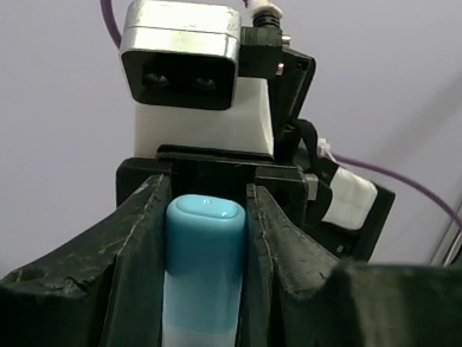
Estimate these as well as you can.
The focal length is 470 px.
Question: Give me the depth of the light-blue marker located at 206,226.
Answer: Estimated at 0.12 m.

